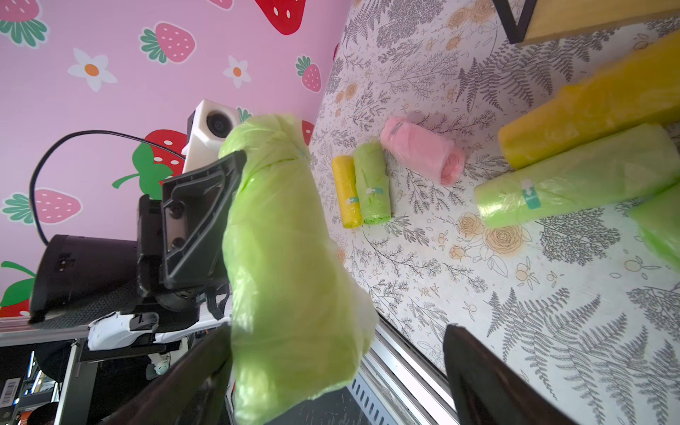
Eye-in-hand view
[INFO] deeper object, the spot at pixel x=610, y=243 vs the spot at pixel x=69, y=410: spot at pixel x=69, y=410
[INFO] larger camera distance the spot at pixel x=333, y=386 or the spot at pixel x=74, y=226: spot at pixel x=74, y=226
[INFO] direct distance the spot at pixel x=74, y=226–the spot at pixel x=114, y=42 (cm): 34.7
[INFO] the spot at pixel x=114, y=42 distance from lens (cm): 44.2
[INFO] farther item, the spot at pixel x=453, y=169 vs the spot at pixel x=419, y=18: spot at pixel x=419, y=18
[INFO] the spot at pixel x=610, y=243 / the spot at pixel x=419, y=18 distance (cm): 42.9
